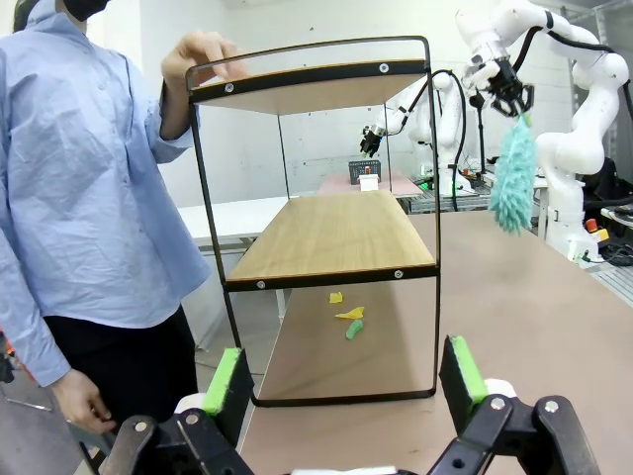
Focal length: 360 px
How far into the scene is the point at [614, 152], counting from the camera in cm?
Roughly 264 cm.
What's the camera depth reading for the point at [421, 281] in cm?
Roughly 65 cm.
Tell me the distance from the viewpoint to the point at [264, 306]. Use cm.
Roughly 238 cm.
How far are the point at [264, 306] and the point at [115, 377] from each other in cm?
Roughly 190 cm.
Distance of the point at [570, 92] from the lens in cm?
Roughly 301 cm.
